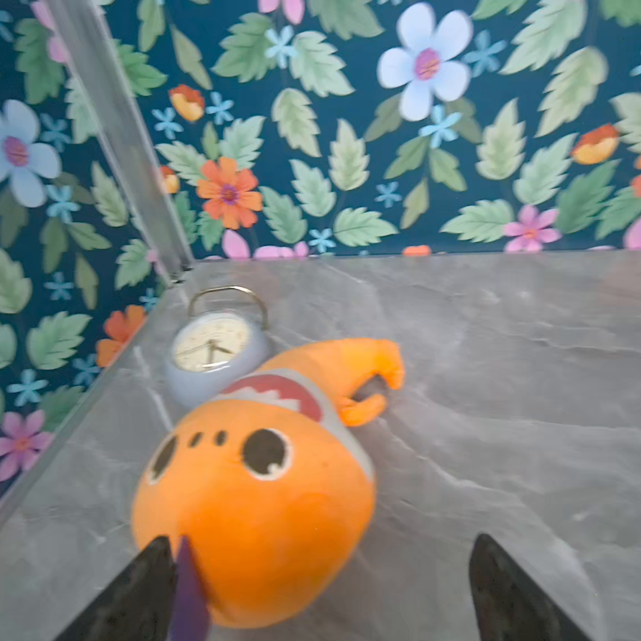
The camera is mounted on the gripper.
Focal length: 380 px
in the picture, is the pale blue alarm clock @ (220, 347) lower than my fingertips No.
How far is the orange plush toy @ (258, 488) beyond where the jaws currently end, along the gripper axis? I'd say 5.1 centimetres.
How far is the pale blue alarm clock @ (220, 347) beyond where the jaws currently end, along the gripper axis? I'd say 21.6 centimetres.
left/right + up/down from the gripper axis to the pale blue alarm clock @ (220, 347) You'd move 9.0 centimetres to the left and 5.9 centimetres down.
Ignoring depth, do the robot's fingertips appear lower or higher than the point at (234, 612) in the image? The robot's fingertips are higher in the image.
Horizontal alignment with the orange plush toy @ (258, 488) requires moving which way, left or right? Left.
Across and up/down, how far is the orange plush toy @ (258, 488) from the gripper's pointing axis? Aligning the claw with the orange plush toy @ (258, 488) in the gripper frame takes 2.9 centimetres to the left and 3.3 centimetres down.
